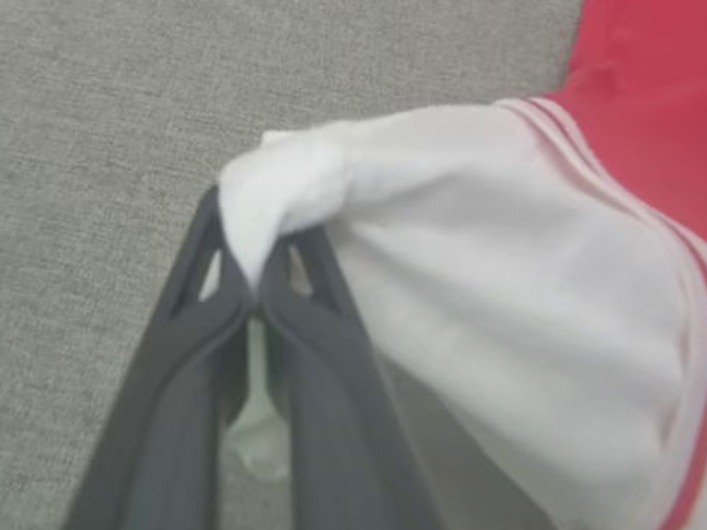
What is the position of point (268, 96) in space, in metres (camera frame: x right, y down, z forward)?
(-0.027, -0.054, 0.226)

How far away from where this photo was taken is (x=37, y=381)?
0.168 metres

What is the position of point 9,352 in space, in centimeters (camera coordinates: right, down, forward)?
(-8.1, 2.1, 17.0)

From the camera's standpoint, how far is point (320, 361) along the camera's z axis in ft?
0.246

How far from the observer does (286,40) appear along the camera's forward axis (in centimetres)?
24.2

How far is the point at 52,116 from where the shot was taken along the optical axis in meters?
0.206

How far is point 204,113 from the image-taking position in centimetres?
21.7

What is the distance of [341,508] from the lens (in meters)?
0.066

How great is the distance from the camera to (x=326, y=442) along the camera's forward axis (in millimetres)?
70

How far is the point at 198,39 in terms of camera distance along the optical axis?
23.5 cm

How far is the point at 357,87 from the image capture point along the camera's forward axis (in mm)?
235

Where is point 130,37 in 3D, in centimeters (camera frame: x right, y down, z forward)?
(-7.4, -7.5, 23.0)
